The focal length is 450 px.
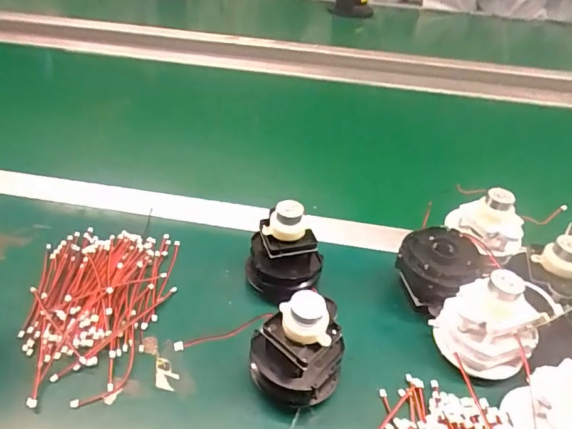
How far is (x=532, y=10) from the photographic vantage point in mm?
1088

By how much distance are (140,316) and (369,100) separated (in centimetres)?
57.7

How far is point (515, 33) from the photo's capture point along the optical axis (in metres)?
1.143

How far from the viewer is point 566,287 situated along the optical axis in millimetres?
372

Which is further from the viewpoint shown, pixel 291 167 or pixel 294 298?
pixel 291 167

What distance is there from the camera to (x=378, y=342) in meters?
0.388

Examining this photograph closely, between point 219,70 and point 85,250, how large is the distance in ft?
1.497

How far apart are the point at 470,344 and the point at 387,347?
0.219 feet

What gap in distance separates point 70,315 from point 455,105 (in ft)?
2.264

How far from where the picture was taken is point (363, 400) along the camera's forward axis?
349 mm

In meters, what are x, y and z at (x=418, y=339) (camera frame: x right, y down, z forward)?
(0.115, 0.109, 0.393)

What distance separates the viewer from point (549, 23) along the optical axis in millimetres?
1120

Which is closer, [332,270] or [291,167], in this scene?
[332,270]

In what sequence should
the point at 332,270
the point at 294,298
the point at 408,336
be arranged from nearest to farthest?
1. the point at 294,298
2. the point at 408,336
3. the point at 332,270

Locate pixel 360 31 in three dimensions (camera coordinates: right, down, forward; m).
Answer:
(0.176, -0.435, 1.065)

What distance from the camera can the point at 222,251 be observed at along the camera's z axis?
445 millimetres

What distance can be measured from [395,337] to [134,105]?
0.717 meters

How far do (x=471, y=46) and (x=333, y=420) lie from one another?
3.688 ft

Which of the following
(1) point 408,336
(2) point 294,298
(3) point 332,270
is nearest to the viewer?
(2) point 294,298

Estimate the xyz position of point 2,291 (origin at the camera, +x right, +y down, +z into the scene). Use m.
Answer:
(-0.257, 0.070, 0.396)

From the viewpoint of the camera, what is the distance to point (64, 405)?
32.1 cm

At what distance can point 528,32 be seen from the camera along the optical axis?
113.9 centimetres

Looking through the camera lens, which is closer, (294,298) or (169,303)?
(294,298)
